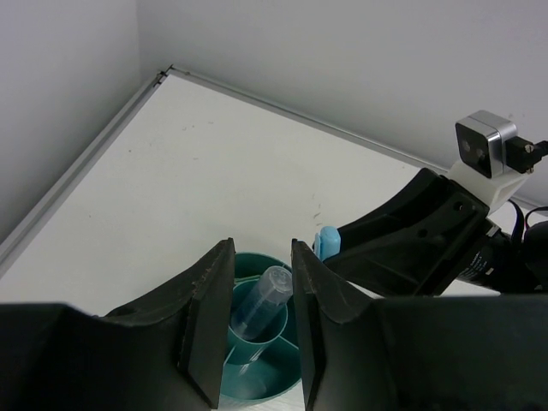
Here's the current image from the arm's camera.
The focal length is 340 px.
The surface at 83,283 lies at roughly 39.8 centimeters from the camera.
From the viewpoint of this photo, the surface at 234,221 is 50.0 centimeters away.
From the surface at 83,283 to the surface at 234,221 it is 20.9 centimeters.
